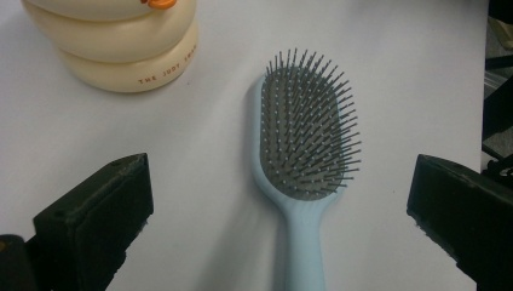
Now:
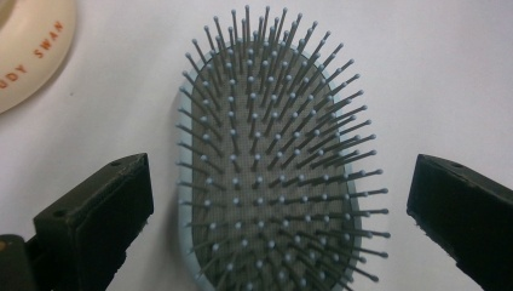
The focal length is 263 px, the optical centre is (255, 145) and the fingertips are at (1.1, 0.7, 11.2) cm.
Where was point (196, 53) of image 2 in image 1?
[268, 70]
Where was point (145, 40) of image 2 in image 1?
[232, 57]
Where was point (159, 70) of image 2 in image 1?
[239, 74]
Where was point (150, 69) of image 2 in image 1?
[233, 74]
